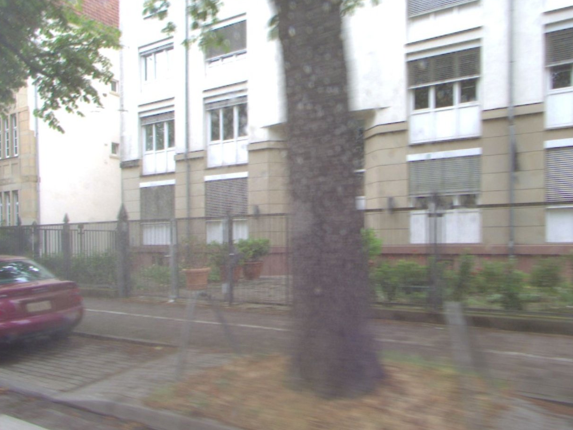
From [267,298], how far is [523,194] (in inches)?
292

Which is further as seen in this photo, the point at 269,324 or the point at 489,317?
the point at 269,324

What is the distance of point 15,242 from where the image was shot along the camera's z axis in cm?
1502

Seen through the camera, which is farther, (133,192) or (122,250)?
(133,192)

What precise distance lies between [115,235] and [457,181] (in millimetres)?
9663

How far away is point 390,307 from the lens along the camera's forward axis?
27.2 feet

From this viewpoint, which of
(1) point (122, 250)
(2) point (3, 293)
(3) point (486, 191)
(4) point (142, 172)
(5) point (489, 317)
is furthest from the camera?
(4) point (142, 172)

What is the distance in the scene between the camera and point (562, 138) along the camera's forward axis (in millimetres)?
11946

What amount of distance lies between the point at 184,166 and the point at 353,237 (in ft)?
52.9

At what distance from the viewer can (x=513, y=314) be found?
7167 millimetres

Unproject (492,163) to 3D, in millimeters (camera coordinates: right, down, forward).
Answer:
(5770, -1368, 12834)

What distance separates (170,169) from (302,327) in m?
13.8

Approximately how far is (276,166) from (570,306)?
10985 mm

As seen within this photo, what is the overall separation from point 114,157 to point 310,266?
28288mm

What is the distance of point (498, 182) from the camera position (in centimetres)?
1272

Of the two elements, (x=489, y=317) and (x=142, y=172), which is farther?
(x=142, y=172)

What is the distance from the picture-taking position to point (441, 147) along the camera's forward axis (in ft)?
44.6

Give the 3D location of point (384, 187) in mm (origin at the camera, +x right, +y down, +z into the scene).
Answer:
(3089, -822, 14496)

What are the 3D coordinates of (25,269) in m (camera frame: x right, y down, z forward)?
(-4.23, 0.86, 7.62)

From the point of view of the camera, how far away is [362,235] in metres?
4.02

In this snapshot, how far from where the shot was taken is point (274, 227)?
16.8 meters

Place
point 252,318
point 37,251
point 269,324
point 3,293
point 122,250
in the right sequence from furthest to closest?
point 37,251, point 122,250, point 252,318, point 269,324, point 3,293

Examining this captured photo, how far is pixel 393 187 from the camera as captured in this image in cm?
1435
